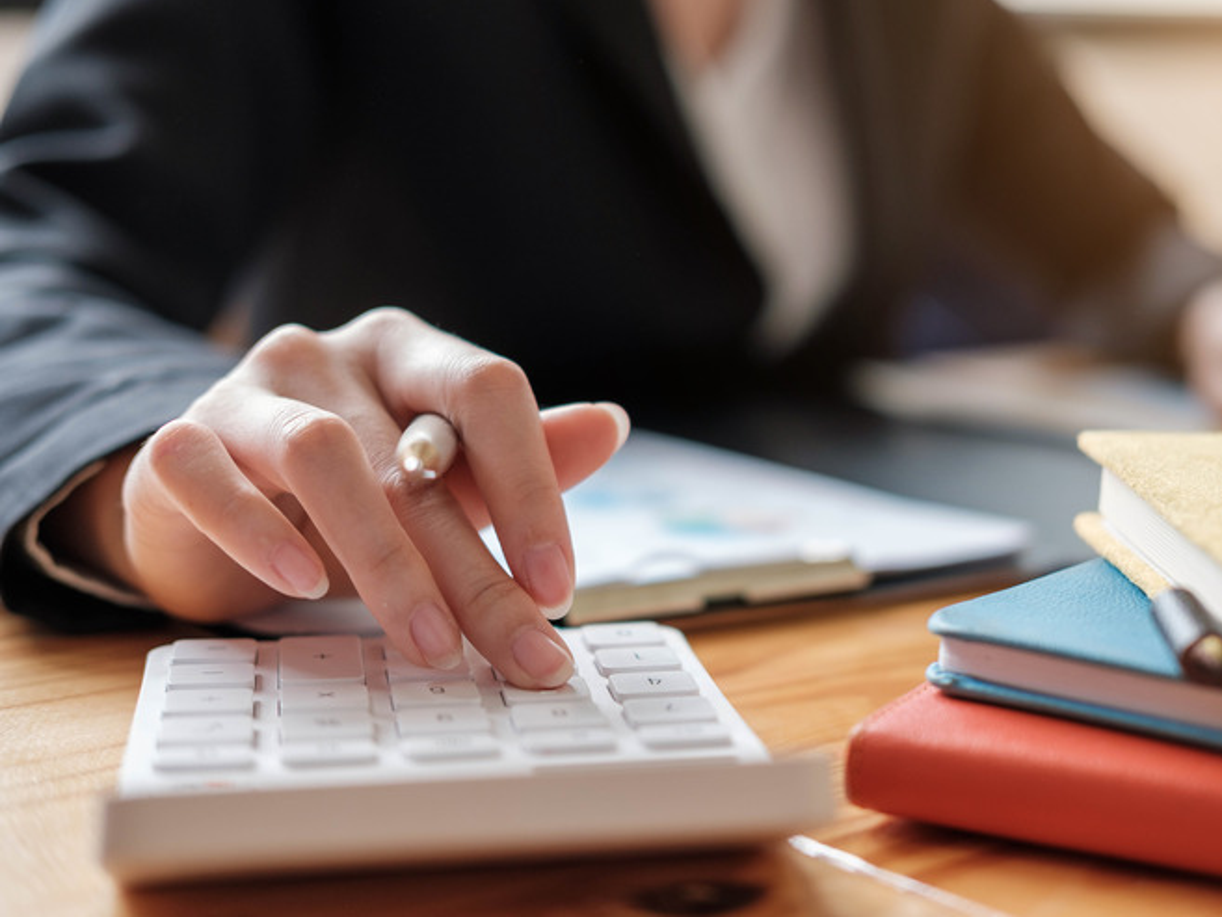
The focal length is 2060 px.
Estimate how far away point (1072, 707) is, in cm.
38.8
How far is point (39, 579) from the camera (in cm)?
50.7
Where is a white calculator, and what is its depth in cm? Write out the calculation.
Pixel: (438, 757)
Opposite edges: (125, 763), (823, 763)
Span in pixels = 823 − 125 = 698 px
Physical span ≈ 12.4 cm
Distance from the camera = focal length × physical span / span in pixels = 2060 × 12.4 / 698 = 36.6 cm
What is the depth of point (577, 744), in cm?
37.9
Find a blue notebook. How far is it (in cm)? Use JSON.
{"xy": [1090, 663], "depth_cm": 38.5}
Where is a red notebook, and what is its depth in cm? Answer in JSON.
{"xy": [1115, 797], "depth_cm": 37.1}
